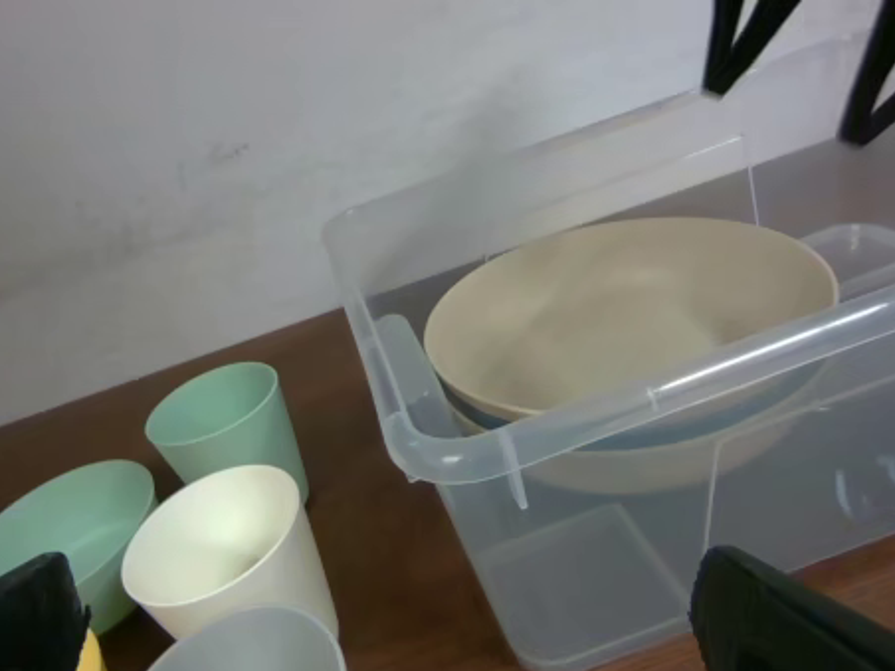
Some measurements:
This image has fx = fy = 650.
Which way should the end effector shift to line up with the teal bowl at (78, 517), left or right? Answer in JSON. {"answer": "left"}
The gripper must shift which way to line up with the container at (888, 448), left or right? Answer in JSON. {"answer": "right"}
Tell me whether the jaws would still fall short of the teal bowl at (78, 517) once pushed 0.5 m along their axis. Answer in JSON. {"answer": false}
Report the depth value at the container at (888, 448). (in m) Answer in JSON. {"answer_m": 0.232}
